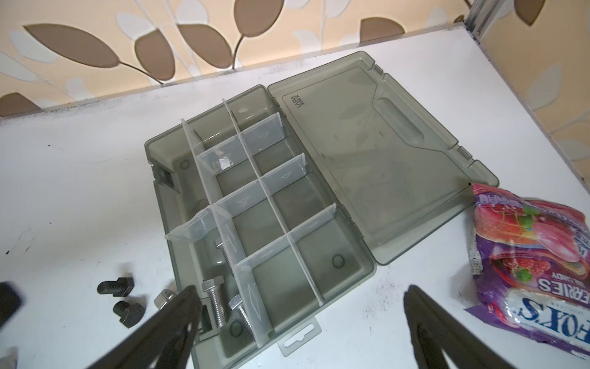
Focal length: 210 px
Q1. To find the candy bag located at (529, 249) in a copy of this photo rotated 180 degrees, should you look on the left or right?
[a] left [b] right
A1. a

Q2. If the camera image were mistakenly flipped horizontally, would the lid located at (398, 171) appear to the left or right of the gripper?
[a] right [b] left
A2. b

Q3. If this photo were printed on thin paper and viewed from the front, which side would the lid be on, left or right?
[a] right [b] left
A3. a

